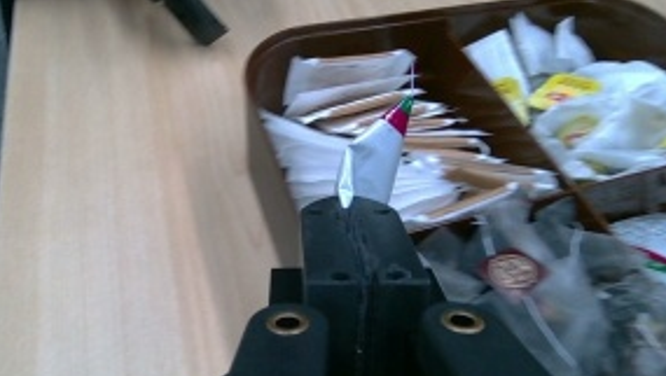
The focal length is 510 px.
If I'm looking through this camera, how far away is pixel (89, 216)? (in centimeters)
25.2 cm.
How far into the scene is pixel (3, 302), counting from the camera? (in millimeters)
218 mm.
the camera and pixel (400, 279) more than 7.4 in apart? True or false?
False.
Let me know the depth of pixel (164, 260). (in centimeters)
24.1 cm.
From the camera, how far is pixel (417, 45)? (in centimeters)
29.7 cm.
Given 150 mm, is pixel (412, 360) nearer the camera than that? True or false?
True.
